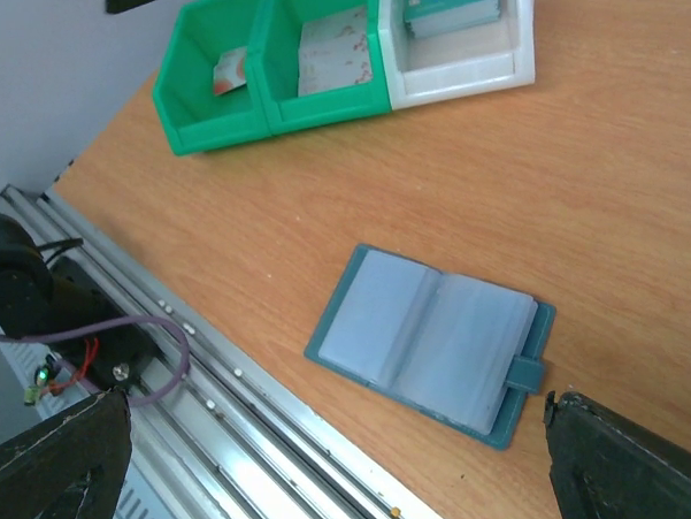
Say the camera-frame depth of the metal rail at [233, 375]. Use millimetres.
Roughly 379 millimetres

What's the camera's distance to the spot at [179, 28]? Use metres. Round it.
Roughly 0.50 metres

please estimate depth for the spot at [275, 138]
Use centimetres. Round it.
Roughly 48 centimetres

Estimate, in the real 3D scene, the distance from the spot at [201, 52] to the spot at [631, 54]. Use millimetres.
Roughly 443 millimetres

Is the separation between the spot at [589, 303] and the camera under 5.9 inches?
Nope

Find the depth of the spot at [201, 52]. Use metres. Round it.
Roughly 0.53 metres

